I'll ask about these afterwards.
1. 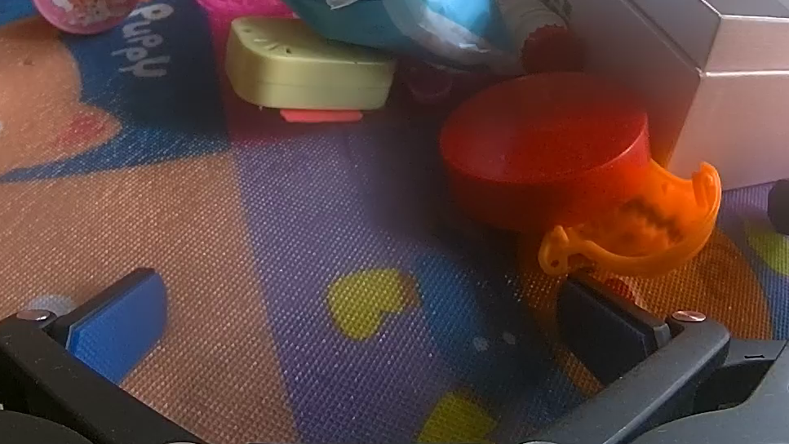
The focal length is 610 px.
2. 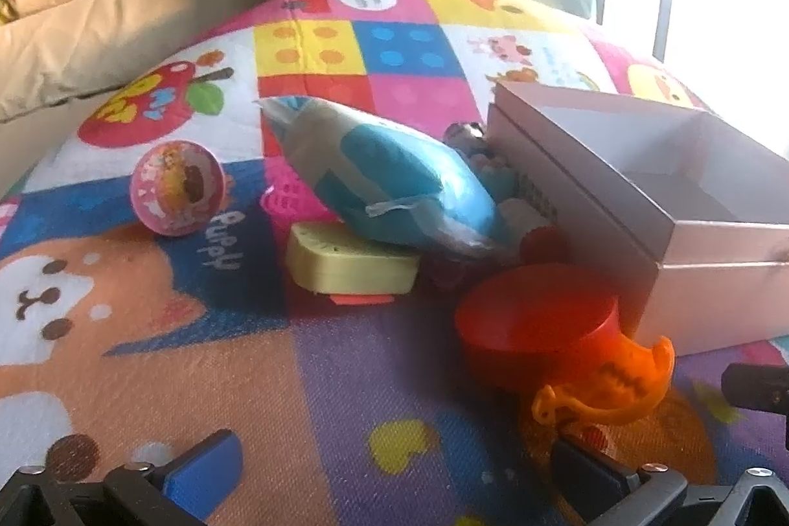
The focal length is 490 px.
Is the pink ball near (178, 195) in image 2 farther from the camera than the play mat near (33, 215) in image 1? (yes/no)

yes

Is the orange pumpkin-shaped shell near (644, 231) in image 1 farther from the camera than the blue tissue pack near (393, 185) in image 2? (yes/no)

no

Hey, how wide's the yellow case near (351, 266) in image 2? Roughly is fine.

3 cm

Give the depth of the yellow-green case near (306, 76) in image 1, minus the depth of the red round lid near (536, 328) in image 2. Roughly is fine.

3 cm

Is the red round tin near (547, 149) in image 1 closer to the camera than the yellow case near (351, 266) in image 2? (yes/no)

yes

